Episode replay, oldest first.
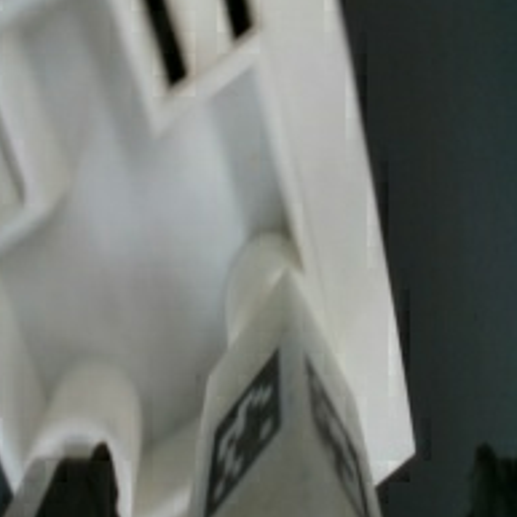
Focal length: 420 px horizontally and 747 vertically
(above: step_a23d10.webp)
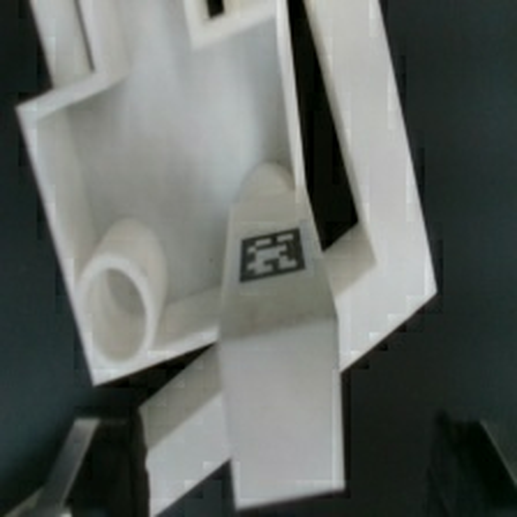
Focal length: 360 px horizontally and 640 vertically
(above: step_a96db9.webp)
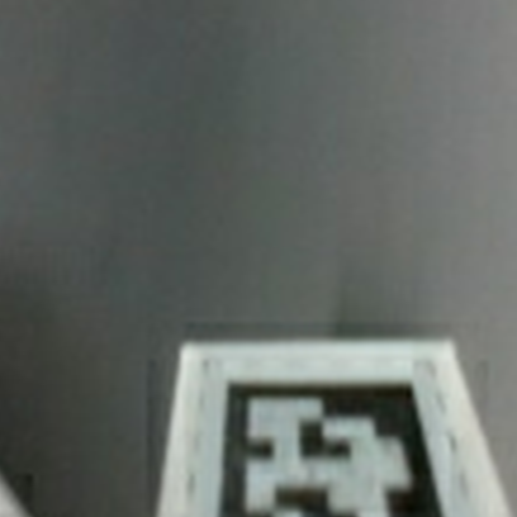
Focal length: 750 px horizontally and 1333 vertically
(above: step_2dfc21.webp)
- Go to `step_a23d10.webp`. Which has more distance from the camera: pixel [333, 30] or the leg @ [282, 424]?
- Pixel [333, 30] is deeper.
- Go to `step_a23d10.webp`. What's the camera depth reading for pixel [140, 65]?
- 0.115 m, roughly.
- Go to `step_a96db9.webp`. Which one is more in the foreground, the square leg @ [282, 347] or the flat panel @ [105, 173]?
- Should be the square leg.
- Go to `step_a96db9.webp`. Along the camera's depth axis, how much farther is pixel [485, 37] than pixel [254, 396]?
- The gap is 0.072 m.
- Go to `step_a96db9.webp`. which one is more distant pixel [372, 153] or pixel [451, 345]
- Pixel [451, 345] is the farther one.
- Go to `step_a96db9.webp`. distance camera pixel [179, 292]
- About 0.182 m.
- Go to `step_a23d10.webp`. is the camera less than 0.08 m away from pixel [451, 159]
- no
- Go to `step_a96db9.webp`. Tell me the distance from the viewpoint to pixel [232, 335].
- Close to 0.089 m.
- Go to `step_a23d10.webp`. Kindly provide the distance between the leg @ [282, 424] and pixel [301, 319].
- Roughly 0.028 m.
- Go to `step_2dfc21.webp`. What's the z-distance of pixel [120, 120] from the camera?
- About 0.189 m from the camera.
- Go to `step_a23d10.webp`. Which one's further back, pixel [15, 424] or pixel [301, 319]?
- Pixel [15, 424] is the farther one.
